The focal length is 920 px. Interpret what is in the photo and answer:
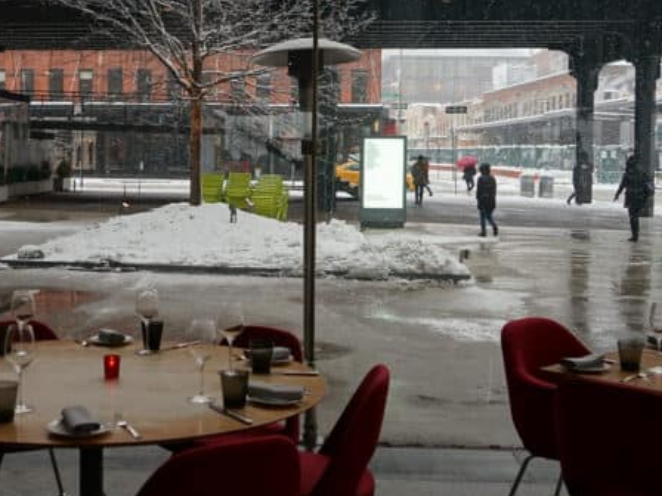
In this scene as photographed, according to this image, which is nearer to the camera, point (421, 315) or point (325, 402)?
point (325, 402)

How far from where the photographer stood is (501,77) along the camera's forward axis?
600cm

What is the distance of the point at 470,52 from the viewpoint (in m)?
6.14

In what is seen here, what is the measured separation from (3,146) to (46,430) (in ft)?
14.4

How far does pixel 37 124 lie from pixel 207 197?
4.36ft

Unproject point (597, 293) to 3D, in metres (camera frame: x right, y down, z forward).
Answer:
(2.25, 0.37, 8.16)

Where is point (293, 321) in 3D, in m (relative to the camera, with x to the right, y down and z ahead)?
(-0.33, 0.61, 7.79)

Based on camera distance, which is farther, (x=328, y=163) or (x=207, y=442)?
(x=328, y=163)

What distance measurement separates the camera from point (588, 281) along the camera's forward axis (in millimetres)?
7964

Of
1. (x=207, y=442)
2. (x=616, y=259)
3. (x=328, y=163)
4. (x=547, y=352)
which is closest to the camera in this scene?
(x=207, y=442)

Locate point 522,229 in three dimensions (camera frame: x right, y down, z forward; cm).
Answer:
(125, -13, 624)

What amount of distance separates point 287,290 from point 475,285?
1.81 metres

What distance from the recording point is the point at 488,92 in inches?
238

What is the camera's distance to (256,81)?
19.6 ft

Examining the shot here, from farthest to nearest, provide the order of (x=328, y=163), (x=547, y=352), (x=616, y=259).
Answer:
1. (x=616, y=259)
2. (x=328, y=163)
3. (x=547, y=352)

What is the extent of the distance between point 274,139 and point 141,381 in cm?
302

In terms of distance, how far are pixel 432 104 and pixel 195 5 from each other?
73.6 inches

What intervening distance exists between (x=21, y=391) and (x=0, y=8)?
3994 mm

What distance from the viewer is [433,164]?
6.33m

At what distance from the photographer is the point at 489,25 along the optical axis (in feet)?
20.3

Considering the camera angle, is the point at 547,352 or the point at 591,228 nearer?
the point at 547,352

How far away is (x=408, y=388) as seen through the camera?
6069 mm

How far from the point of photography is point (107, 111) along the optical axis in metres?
6.35
